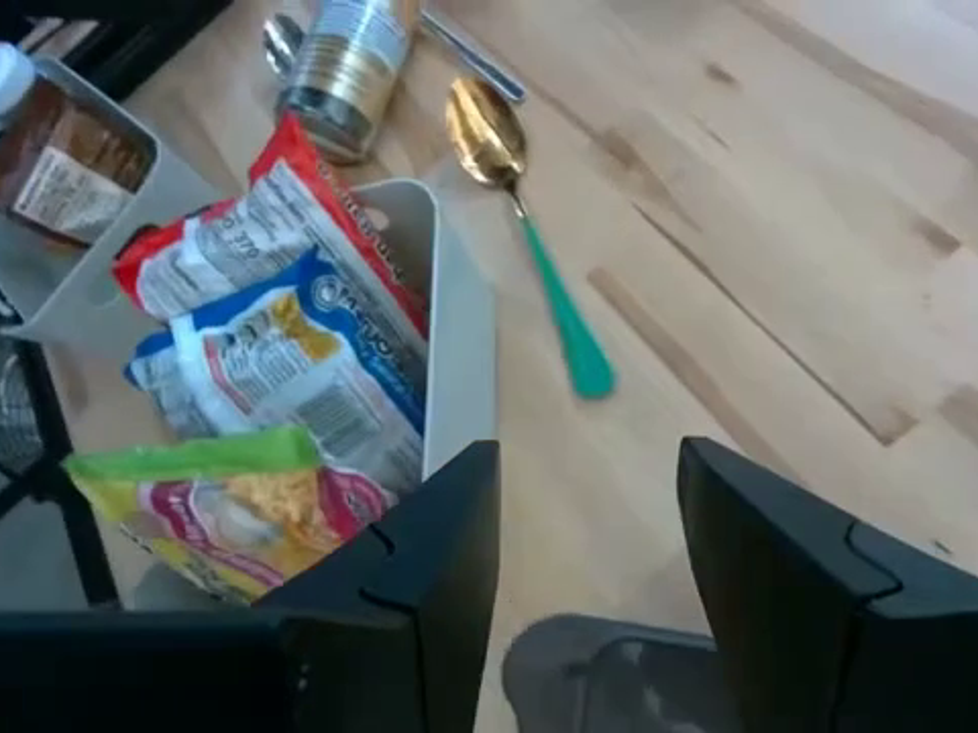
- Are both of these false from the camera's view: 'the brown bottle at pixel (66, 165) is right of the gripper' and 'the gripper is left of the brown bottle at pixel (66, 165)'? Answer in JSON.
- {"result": "yes"}
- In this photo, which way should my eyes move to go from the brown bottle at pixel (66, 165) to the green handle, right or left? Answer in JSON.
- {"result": "right"}
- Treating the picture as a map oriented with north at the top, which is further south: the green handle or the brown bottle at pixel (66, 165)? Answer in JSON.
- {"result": "the green handle"}
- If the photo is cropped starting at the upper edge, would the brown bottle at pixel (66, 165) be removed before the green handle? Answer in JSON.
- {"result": "yes"}
